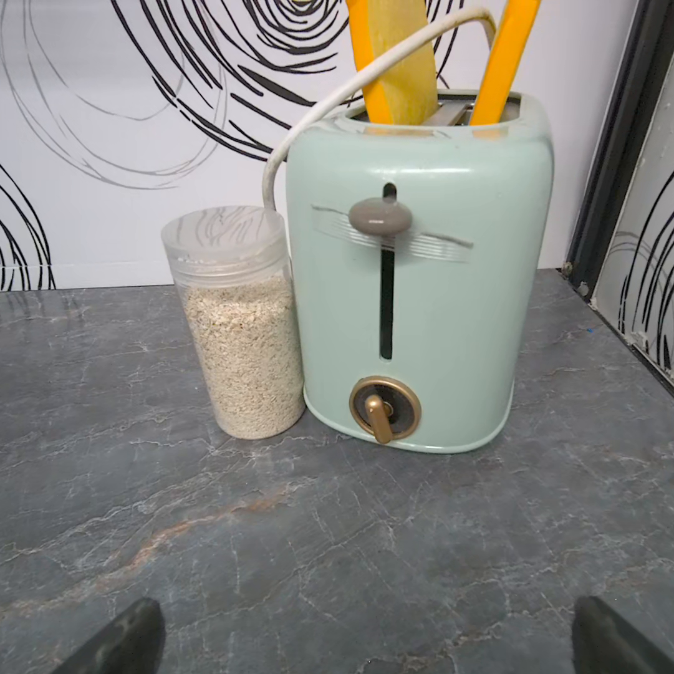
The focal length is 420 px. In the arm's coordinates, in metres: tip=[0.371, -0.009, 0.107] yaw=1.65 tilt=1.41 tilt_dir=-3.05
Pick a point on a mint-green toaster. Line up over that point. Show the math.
Mint-green toaster: pixel (415, 206)
Spot straight below the gripper: below the image
Gap right in the image ≈ 0.019 m
Gap up in the image ≈ 0.123 m
Image right, in the arm's axes = (cos(yaw), sin(yaw)) = (cos(1.65), sin(1.65)) = (-0.079, 0.997)
Image up, in the arm's axes = (-sin(yaw), cos(yaw)) = (-0.997, -0.079)
Move = gap right * image right + gap up * image up = 0.019 * (-0.079, 0.997) + 0.123 * (-0.997, -0.079) = (-0.124, 0.009) m
Target = tip + move = (0.371, -0.009) + (-0.124, 0.009) = (0.247, 0.000) m
Length of the move = sqrt((-0.124)^2 + 0.009^2) = 0.124 m
Lined up before moving (within 0.02 m)? 0.124 >= 0.02, so no
